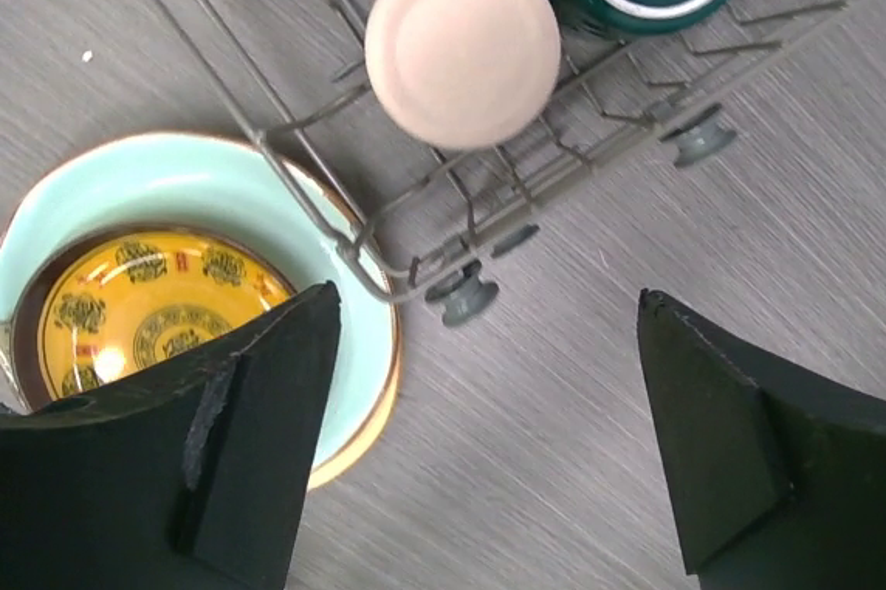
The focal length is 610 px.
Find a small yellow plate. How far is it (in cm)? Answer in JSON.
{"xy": [143, 296], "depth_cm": 30.6}
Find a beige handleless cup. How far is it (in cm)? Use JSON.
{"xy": [462, 41], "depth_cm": 18.3}
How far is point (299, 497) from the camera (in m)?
0.12
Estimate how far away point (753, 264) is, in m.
0.36
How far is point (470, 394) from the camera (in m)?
0.36
